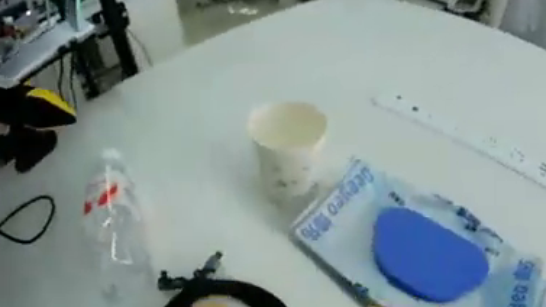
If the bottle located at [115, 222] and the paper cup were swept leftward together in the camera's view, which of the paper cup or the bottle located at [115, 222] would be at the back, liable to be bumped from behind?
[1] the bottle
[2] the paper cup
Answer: [2]
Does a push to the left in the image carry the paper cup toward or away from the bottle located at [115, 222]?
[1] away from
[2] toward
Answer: [2]
